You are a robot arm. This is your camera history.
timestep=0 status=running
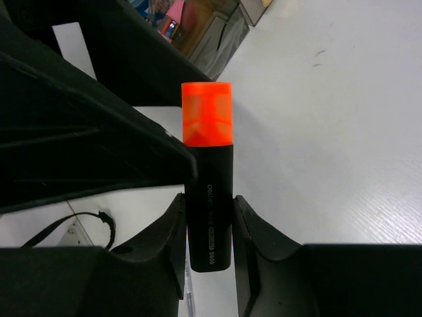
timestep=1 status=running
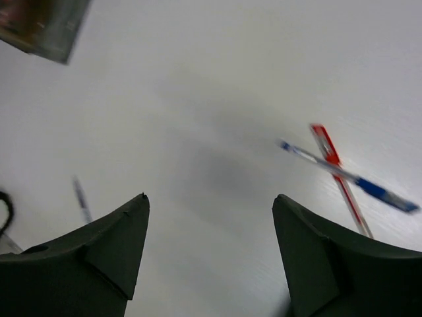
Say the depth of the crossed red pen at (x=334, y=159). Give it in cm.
28.0 cm
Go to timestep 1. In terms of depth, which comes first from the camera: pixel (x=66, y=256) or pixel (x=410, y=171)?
pixel (x=66, y=256)
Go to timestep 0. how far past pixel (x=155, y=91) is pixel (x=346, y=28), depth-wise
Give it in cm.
16.2 cm
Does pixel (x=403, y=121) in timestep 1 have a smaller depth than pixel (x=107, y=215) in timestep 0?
yes
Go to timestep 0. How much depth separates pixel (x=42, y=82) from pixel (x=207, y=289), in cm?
29.2 cm
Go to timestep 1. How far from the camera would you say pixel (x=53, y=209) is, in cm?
40.9 cm
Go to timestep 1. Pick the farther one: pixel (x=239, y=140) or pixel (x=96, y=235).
pixel (x=239, y=140)
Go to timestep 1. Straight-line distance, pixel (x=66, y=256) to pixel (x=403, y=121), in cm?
31.0 cm
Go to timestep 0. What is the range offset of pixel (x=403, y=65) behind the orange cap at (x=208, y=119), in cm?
16.2 cm
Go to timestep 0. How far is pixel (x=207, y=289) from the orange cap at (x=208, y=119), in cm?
31.3 cm
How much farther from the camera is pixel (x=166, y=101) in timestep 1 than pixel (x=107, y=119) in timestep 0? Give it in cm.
26.2 cm
